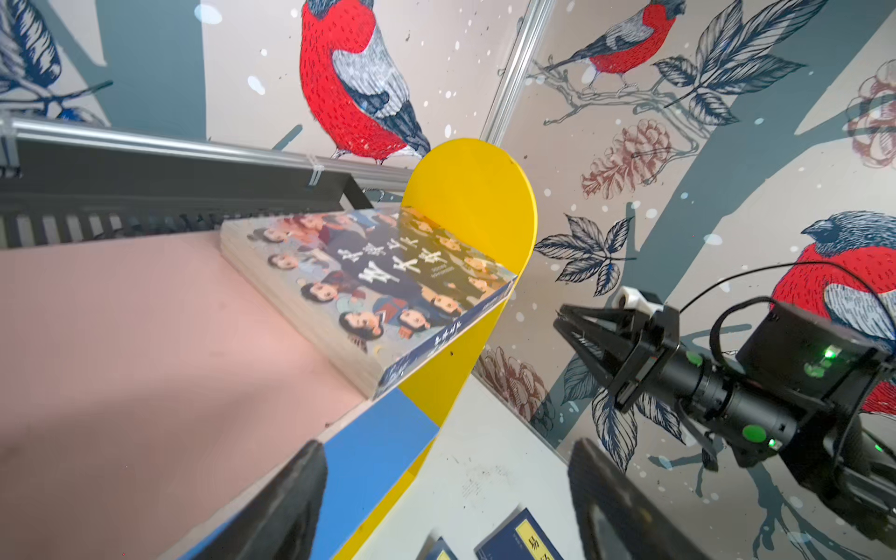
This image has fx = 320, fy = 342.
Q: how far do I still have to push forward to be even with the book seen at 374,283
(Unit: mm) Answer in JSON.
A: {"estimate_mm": 155}
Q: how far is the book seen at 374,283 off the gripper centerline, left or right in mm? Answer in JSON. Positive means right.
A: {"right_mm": -53}
